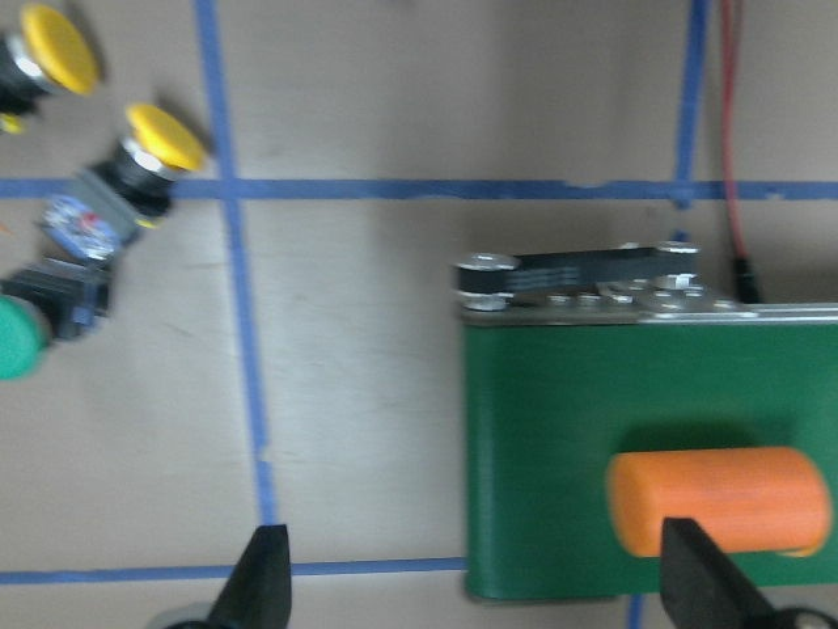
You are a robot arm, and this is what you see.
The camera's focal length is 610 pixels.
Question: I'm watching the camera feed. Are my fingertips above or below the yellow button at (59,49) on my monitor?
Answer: below

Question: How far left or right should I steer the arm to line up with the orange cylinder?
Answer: right: 13.4 centimetres

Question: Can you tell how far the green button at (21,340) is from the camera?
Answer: ~27.7 centimetres

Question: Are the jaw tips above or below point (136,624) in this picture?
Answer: above

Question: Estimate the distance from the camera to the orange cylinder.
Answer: ~26.6 centimetres

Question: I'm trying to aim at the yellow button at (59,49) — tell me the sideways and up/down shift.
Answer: left: 17.5 centimetres; up: 16.3 centimetres

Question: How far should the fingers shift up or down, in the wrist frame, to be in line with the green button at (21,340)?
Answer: up: 3.3 centimetres

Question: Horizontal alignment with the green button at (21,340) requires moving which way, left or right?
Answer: left

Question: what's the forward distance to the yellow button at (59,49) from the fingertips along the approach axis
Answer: ~12.6 centimetres

